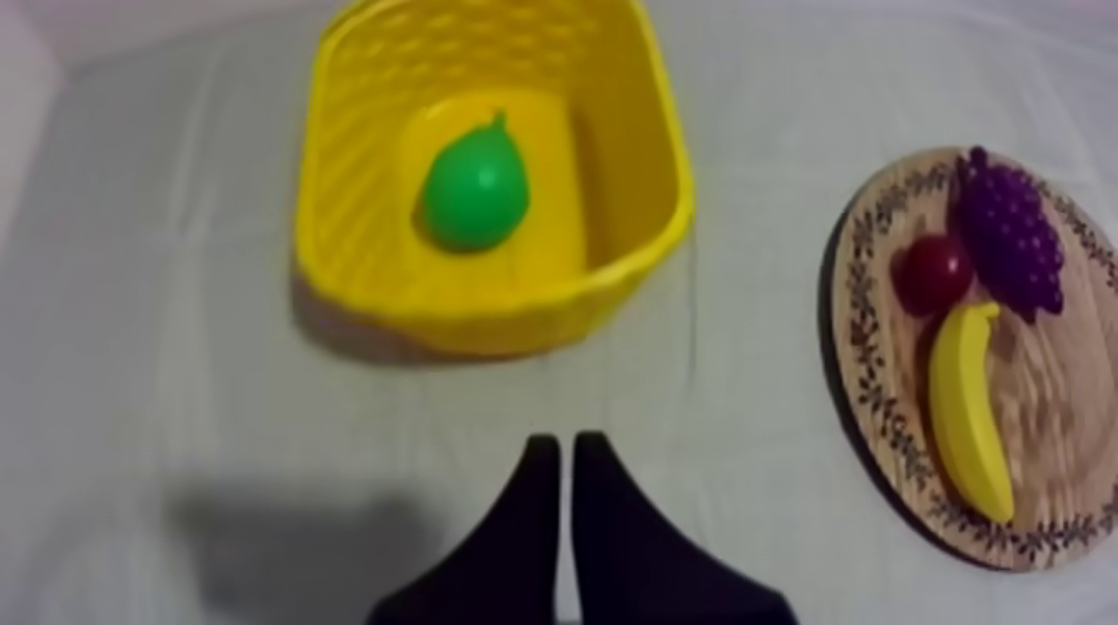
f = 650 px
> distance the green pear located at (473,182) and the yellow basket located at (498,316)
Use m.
approximately 0.118 m
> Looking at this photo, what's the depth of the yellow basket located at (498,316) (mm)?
approximately 276 mm
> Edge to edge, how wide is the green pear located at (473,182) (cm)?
approximately 6.4 cm
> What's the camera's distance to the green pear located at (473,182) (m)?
approximately 0.362 m
